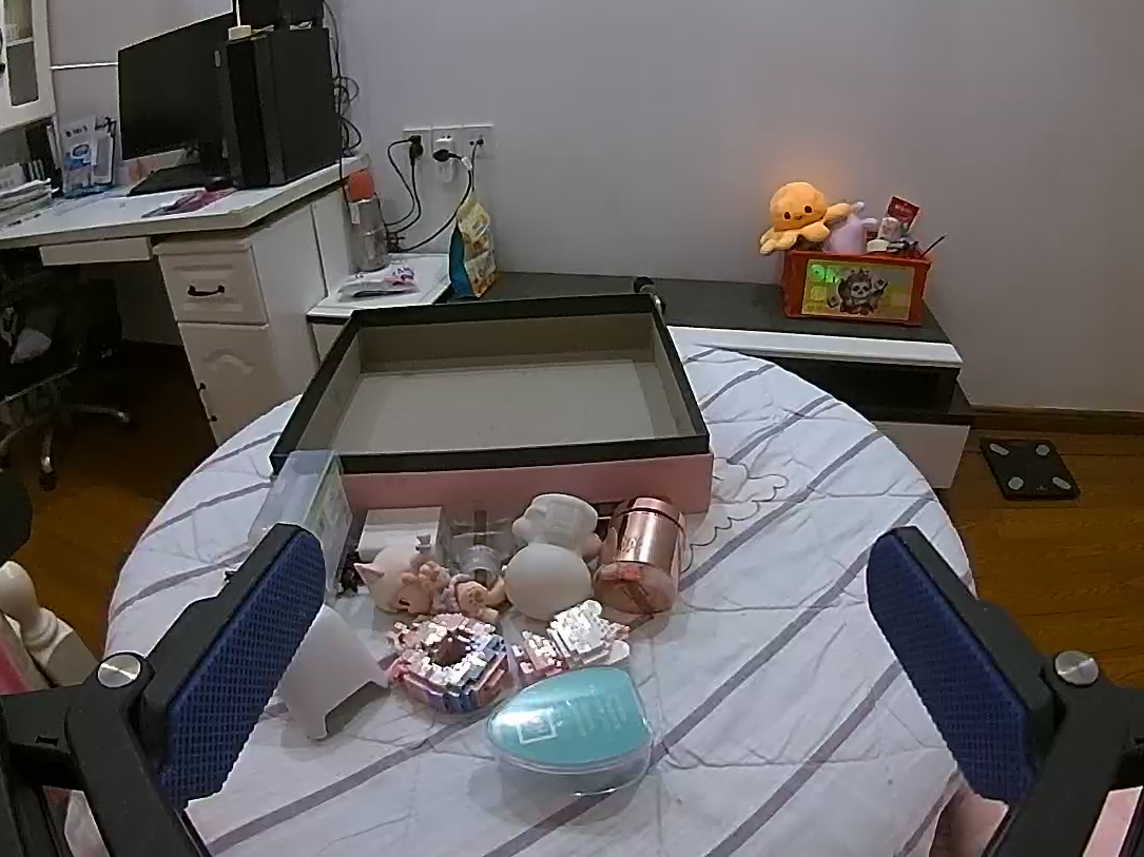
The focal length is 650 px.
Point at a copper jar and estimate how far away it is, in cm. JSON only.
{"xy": [642, 556], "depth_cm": 32.5}
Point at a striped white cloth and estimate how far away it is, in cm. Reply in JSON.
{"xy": [764, 845], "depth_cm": 20.4}
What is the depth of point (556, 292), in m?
1.549
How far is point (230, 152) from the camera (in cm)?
132.6
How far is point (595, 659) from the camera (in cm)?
28.5
